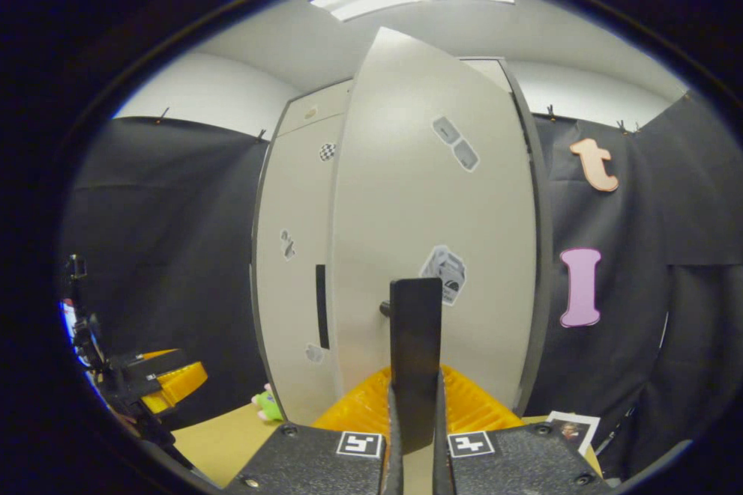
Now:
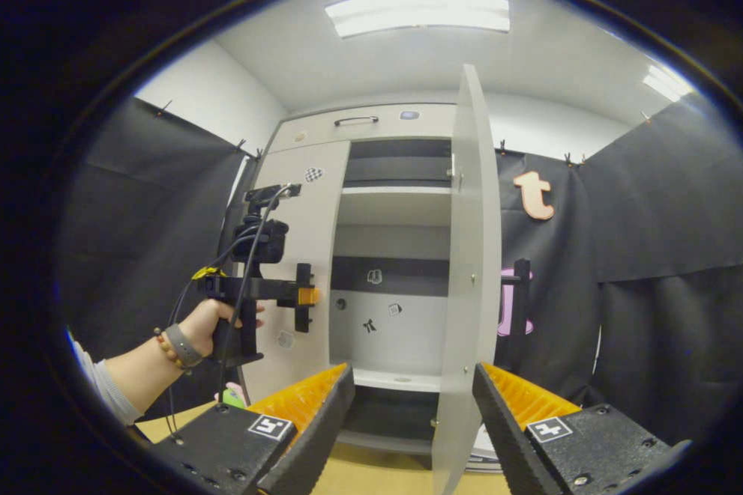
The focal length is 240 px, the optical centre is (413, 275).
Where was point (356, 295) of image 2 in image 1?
hidden
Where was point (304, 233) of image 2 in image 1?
[324, 223]
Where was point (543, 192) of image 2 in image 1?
[604, 161]
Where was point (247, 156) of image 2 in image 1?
[268, 143]
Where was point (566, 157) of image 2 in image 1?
[619, 125]
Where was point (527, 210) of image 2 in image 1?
[590, 181]
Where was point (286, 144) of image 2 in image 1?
[295, 124]
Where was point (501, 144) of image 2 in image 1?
[548, 109]
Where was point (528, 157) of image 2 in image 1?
[581, 123]
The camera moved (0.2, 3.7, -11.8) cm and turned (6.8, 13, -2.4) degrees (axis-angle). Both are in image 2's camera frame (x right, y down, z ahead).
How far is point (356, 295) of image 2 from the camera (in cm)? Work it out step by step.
In image 1: hidden, so can't triangulate
Depth ~ 72.8 cm
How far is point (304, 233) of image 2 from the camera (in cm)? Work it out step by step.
In image 1: (324, 223)
Lens distortion: too large to triangulate
Depth ~ 45.7 cm
